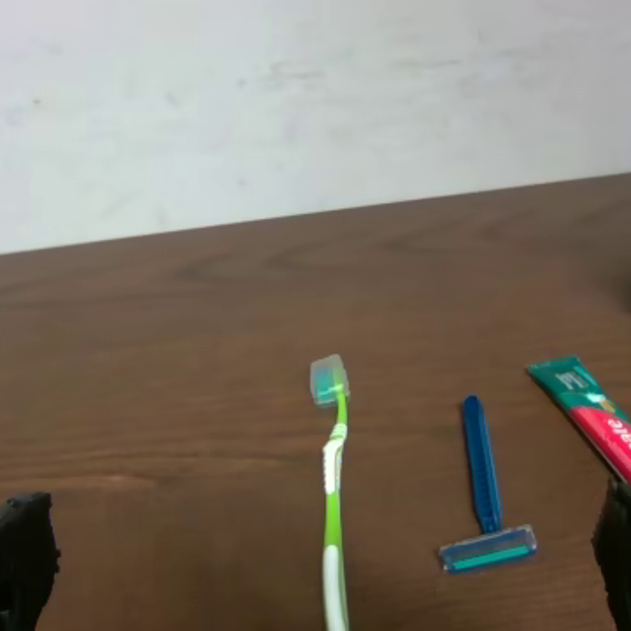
Input: How far across, left or right, is the toothpaste tube at [561, 375] from the jaws (centimeters)?
Output: Relative to the jaws, the side-to-side position of the toothpaste tube at [561, 375] is 15.3 centimetres to the right.
Input: find the forward offset of the green toothbrush from the fingertips along the approach axis
Answer in centimeters.
Output: Moving straight along its axis, the tool tip reaches the level of the green toothbrush after 24.9 centimetres.
Input: how far is the toothpaste tube at [561, 375] in front of gripper along the direction its pointing
Answer in centimeters.
Output: In the pointing direction, the distance still to close between the jaws and the toothpaste tube at [561, 375] is 22.9 centimetres.
